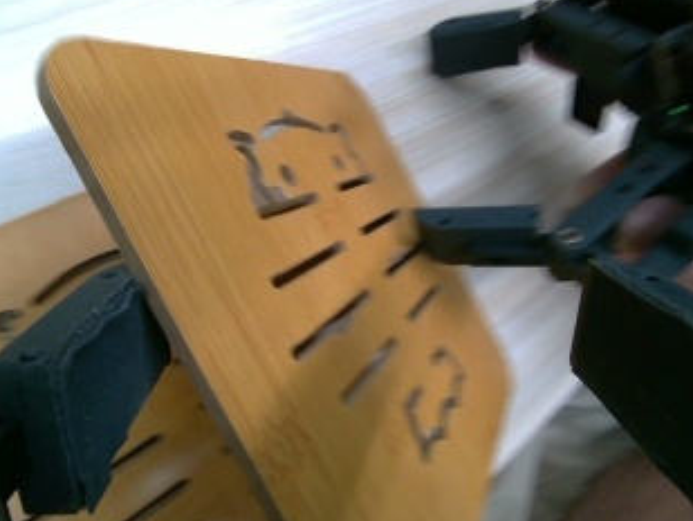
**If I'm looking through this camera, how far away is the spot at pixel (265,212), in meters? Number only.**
0.115

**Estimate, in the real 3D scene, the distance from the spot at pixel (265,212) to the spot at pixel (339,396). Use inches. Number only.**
1.8

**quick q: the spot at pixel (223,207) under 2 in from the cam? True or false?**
false

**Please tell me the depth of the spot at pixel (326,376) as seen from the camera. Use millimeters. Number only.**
112

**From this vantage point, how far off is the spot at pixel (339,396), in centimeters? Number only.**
11.3

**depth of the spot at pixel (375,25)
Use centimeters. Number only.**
21.7

